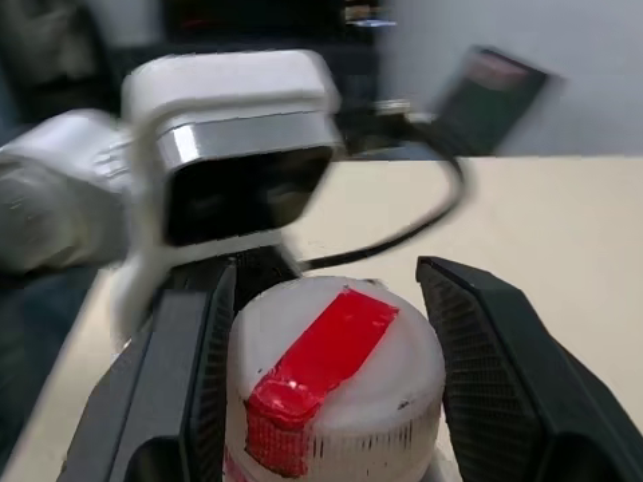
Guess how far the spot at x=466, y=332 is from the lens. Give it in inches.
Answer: 3.3 in.
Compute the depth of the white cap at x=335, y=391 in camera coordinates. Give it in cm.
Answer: 8.0 cm.
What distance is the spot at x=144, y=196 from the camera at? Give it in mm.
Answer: 132 mm.
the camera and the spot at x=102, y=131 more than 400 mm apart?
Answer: No.
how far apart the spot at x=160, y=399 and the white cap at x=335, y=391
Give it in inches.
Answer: 1.1 in.
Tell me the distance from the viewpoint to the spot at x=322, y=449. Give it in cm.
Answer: 7.8 cm.
